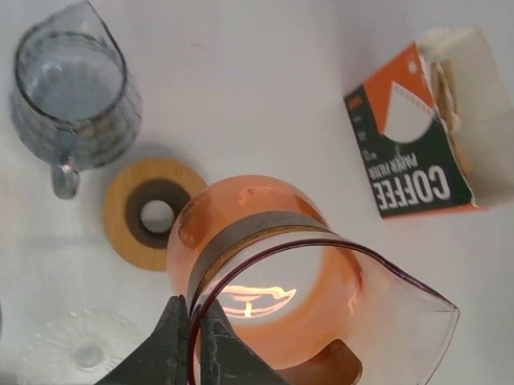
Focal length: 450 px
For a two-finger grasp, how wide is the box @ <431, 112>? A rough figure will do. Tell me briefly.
13 centimeters wide.
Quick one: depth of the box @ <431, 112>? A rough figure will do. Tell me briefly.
34 centimeters or so.
